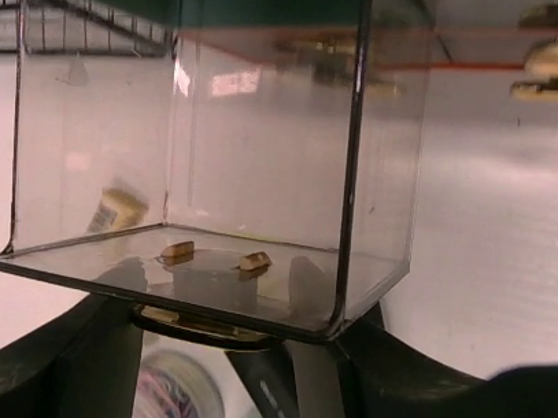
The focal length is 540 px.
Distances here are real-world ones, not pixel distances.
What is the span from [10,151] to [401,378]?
0.30 m

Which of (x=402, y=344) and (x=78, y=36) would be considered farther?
(x=78, y=36)

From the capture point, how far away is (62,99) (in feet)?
0.43

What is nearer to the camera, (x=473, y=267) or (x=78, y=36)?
(x=78, y=36)

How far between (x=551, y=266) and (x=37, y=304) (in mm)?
265

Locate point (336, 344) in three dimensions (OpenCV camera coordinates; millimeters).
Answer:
(9, 22, 91)

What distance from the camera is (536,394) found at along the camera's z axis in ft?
0.11

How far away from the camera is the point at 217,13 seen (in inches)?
6.41

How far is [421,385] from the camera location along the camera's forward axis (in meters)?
0.07

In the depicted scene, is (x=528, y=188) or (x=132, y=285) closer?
(x=132, y=285)

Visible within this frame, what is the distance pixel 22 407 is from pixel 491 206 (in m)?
0.19

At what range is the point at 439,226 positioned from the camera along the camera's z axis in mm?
221

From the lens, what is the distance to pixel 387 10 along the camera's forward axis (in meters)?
0.09

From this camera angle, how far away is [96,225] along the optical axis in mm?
141

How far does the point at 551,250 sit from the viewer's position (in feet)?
0.68

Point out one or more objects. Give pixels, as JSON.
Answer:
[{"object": "clear drawer", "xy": [207, 147]}]

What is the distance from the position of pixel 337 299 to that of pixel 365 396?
0.03 metres

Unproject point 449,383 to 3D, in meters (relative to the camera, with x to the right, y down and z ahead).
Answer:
(0.021, 0.022, 0.069)
